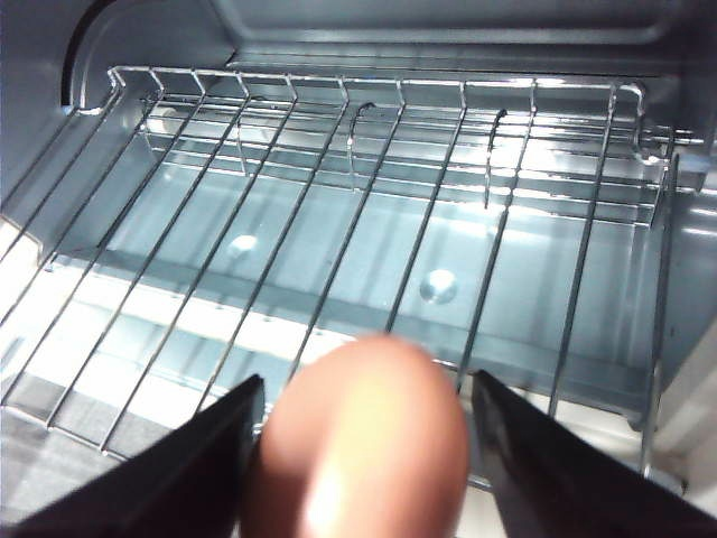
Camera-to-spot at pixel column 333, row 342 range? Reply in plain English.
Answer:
The distance between the lens and the spot at pixel column 333, row 342 is 18.7 cm.
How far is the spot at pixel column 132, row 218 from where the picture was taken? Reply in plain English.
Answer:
The distance from the camera to the spot at pixel column 132, row 218 is 29.3 cm.
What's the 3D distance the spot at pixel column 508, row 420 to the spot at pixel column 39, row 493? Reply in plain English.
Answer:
The Euclidean distance from the spot at pixel column 508, row 420 to the spot at pixel column 39, row 493 measures 23.1 cm.
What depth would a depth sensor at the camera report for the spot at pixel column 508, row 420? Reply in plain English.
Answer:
The spot at pixel column 508, row 420 lies at roughly 9.6 cm from the camera.
